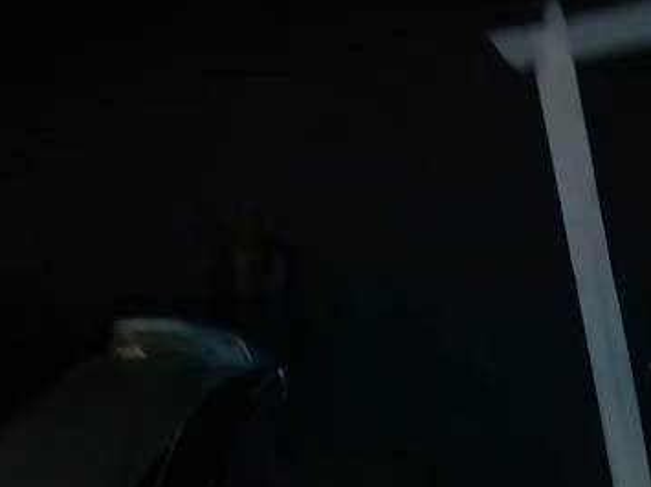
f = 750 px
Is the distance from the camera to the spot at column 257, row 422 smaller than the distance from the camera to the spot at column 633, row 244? Yes
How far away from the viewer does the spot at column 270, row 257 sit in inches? 26.0 inches
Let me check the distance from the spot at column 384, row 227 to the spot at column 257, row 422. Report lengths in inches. 22.2 inches
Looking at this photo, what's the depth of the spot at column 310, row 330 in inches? 26.1 inches
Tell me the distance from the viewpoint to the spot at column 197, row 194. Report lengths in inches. 25.9 inches
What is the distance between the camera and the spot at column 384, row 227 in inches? 25.8 inches
